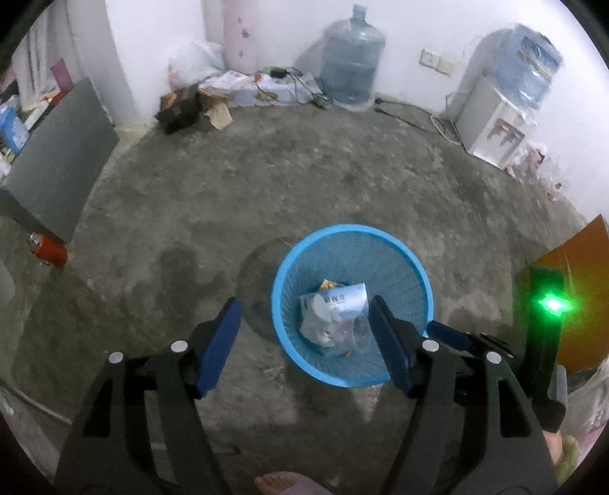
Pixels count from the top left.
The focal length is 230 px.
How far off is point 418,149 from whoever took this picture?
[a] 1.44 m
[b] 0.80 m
[b] 0.80 m

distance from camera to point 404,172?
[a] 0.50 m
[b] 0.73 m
[b] 0.73 m

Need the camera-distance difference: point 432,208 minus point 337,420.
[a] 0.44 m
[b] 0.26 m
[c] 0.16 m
[b] 0.26 m

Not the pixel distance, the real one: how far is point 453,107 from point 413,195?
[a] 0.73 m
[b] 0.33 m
[a] 0.73 m

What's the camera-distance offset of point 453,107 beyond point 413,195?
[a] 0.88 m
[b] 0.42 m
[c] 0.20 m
[c] 0.20 m

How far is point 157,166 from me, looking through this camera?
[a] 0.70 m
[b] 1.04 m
[a] 0.70 m

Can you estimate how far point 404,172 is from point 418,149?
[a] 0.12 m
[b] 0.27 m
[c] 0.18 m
[c] 0.18 m

